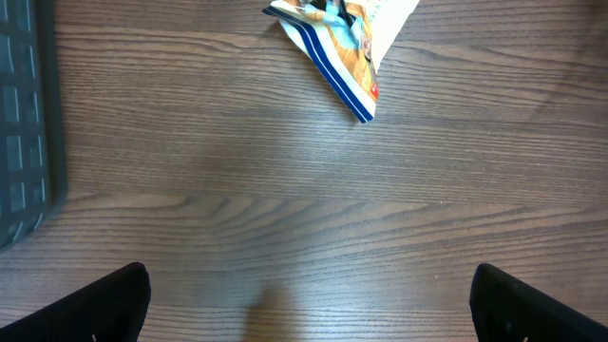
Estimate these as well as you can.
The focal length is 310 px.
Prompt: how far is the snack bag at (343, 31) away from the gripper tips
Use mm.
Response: My estimate: 211 mm.

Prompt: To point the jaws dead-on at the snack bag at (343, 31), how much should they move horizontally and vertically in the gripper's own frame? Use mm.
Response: Move 31 mm to the right and 64 mm up.

